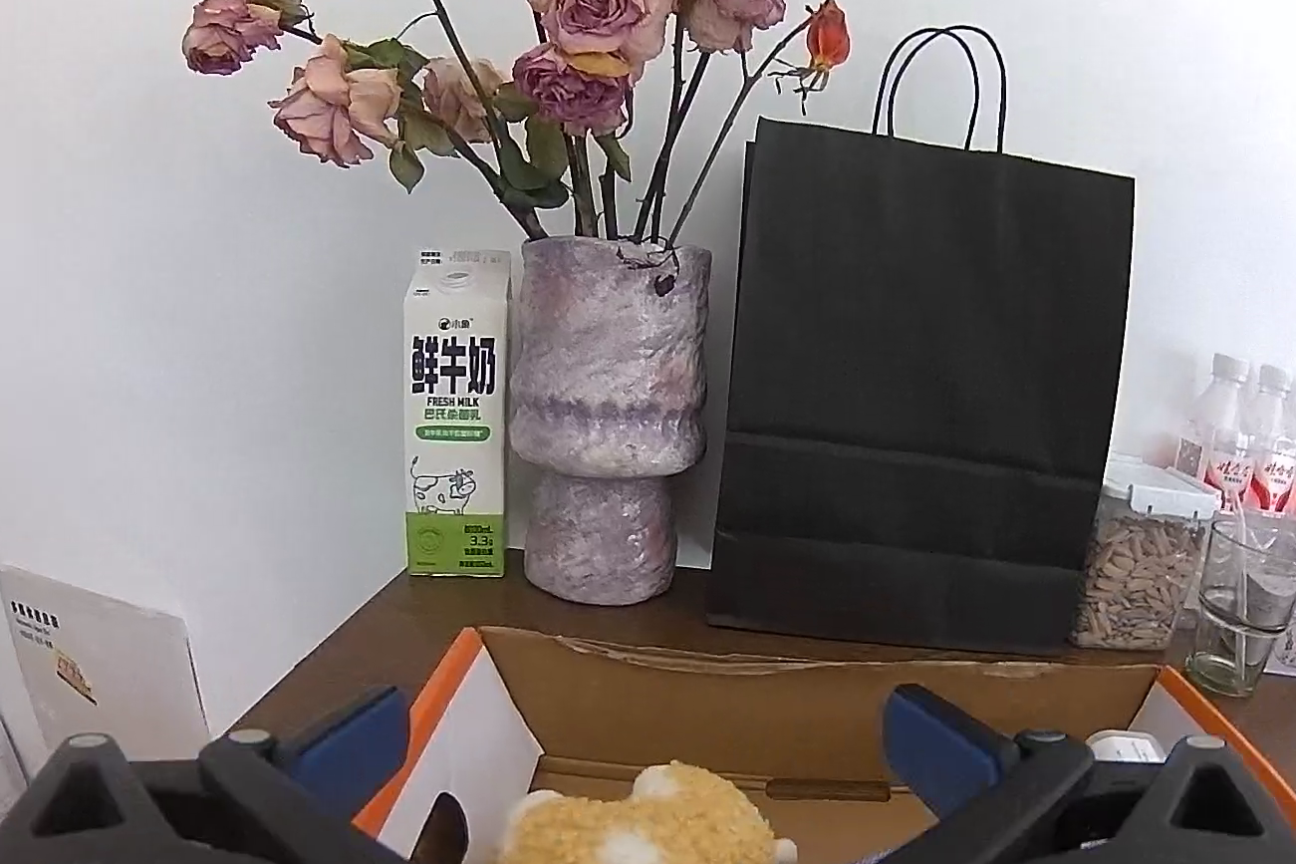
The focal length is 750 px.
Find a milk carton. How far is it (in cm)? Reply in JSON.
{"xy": [456, 306], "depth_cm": 47.8}
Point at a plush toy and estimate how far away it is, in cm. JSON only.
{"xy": [689, 832], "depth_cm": 22.2}
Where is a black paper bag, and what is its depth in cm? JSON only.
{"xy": [927, 351], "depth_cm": 43.0}
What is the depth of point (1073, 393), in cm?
41.0
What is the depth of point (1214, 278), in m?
0.466
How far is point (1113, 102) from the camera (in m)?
0.443
